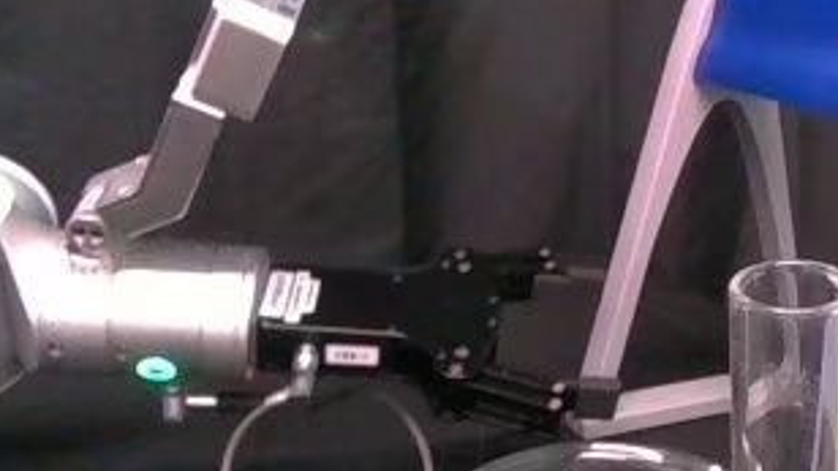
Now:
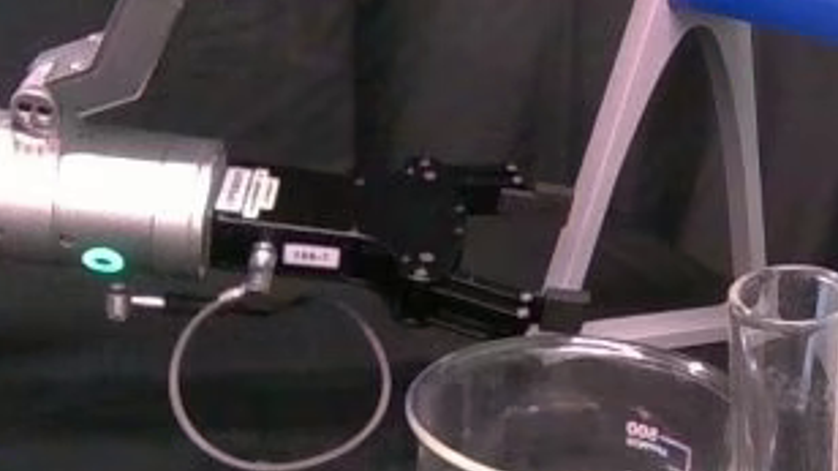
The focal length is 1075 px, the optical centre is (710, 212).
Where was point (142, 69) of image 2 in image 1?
[185, 190]
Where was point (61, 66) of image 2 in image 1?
[110, 191]
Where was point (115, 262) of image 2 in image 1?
[167, 371]
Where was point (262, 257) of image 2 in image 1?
[304, 360]
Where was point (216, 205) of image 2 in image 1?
[260, 311]
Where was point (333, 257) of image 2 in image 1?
[372, 355]
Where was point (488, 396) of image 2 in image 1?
out of view
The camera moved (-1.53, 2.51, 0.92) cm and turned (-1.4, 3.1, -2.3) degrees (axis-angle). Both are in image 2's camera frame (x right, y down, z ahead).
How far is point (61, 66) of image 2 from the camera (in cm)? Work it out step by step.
Same point in image 1: (110, 191)
Lens distortion: small
Without the rotation = (110, 191) rotated by (1.4, -3.1, 2.3) degrees = (33, 138)
Disparity in y = 138 - 66 = 72 px
Pixels from centre = 138 - 212 = -74 px
Depth = (focal length * move down - pixels from centre * move ahead) / disparity = (1075 * 2.51 - (-74) * 0.92) / 72 = (2698.25 - (-68.08)) / 72 = 2766.33 / 72 = 38.4 cm
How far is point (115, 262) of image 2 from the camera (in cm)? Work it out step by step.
Same point in image 1: (167, 371)
Lens distortion: small
Without the rotation = (167, 371) rotated by (1.4, -3.1, 2.3) degrees = (88, 325)
Disparity in y = 325 - 262 = 63 px
Pixels from centre = 325 - 212 = 113 px
Depth = (focal length * move down - pixels from centre * move ahead) / disparity = (1075 * 2.51 - 113 * 0.92) / 63 = (2698.25 - 103.96) / 63 = 2594.29 / 63 = 41.2 cm
